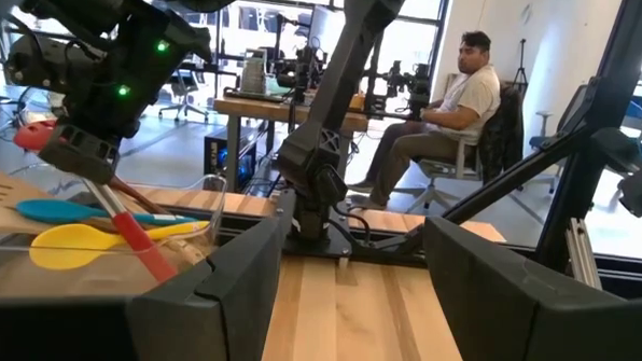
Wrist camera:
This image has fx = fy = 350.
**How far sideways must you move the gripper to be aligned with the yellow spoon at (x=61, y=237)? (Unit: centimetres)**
26.9 centimetres to the left.

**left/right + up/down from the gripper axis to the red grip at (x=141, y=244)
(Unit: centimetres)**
21.1 centimetres to the left; 14.9 centimetres down.

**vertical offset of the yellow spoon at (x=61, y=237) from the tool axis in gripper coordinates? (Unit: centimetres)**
12.2 centimetres down.

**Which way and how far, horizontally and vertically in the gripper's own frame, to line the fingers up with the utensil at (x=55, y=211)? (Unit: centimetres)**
29.0 centimetres to the left; 10.6 centimetres down.

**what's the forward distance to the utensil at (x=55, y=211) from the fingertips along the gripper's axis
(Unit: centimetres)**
22.5 centimetres.

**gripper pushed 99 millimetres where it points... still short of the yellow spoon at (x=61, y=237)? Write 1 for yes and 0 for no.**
1

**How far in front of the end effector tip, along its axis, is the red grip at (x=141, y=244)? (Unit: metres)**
0.232 metres.

